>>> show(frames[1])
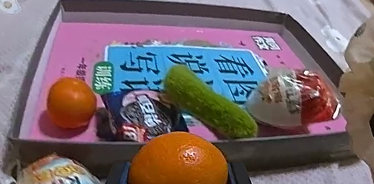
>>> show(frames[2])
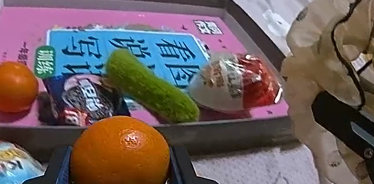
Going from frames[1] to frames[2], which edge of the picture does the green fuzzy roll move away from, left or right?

Right

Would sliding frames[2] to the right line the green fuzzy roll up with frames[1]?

Yes

